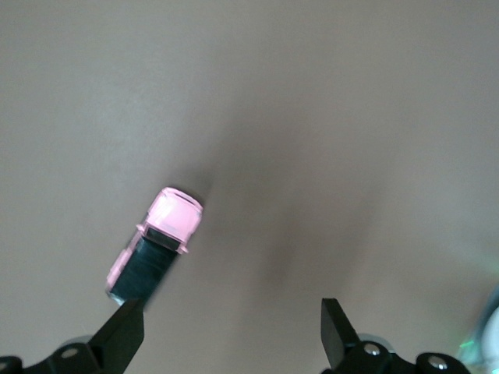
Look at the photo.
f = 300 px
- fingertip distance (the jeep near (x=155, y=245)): 6.1 inches
